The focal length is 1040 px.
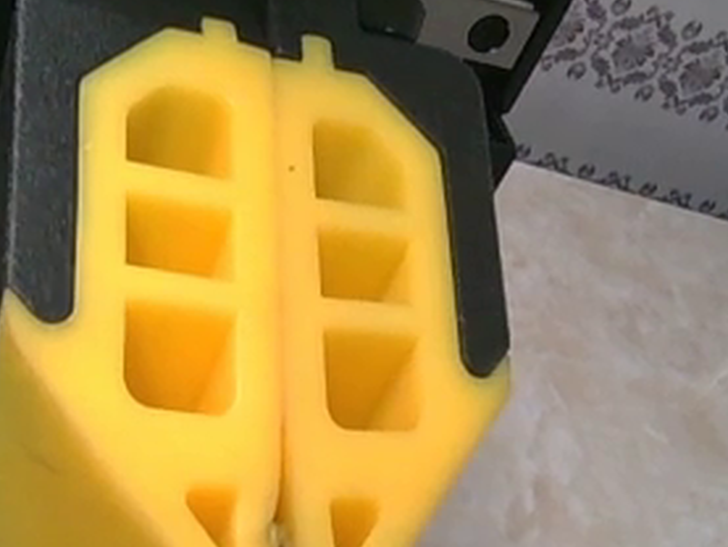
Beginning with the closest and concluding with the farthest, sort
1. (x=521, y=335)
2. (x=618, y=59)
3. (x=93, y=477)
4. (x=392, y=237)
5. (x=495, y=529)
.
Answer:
(x=93, y=477) → (x=392, y=237) → (x=495, y=529) → (x=521, y=335) → (x=618, y=59)

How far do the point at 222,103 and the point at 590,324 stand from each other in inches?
22.80

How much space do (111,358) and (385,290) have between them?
33mm

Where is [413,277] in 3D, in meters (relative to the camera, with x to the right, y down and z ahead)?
(0.005, 0.001, 0.104)

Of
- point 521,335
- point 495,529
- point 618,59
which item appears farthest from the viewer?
point 618,59

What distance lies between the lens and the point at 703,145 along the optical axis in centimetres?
86.7

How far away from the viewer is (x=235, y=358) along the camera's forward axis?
9.2 centimetres

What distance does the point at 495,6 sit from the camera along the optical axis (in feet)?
0.50

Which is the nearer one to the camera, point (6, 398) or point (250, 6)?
point (6, 398)

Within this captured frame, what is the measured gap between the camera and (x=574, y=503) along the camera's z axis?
54.6 cm

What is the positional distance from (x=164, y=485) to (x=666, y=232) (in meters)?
0.73

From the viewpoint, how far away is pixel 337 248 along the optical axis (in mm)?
104

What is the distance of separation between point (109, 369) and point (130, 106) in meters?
0.03

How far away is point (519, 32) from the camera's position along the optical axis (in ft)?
0.51

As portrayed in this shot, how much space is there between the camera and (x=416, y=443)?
96 mm

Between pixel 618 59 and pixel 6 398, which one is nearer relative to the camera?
pixel 6 398

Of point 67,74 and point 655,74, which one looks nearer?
point 67,74

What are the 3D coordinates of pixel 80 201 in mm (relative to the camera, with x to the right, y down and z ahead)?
(-25, -6, 91)

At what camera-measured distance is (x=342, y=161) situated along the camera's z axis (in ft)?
0.37

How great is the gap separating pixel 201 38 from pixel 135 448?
46mm

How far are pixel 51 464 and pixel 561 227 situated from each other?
2.163 feet

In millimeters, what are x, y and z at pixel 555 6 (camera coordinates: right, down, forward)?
(27, -38, 156)

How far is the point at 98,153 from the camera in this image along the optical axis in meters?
0.09
